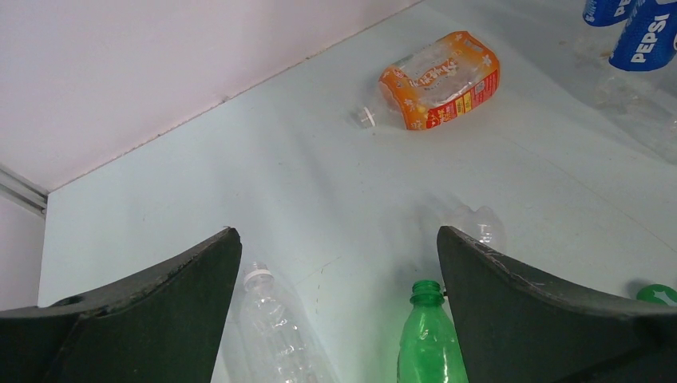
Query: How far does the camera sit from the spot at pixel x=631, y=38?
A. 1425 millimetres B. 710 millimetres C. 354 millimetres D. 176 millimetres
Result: C
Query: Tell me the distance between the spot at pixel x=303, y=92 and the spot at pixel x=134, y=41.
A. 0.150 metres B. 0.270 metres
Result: B
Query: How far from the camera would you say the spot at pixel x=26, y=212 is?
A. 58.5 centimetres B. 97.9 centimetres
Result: A
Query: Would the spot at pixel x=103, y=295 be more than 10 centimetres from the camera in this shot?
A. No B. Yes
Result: A
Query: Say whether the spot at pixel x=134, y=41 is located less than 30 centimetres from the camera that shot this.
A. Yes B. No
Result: B
